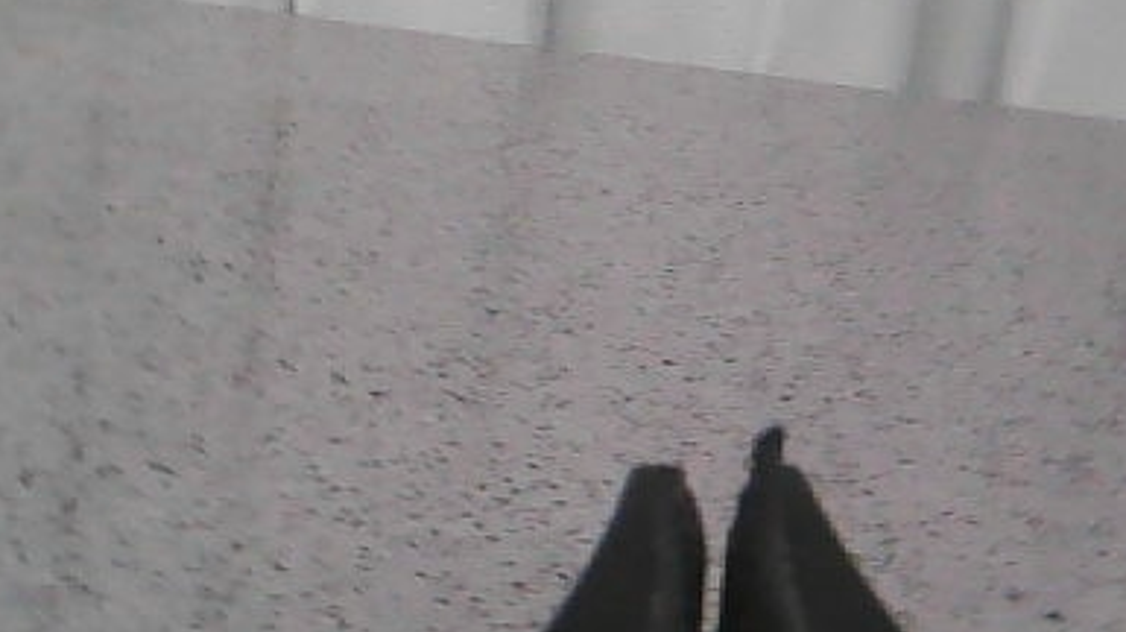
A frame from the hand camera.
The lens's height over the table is 17 cm.
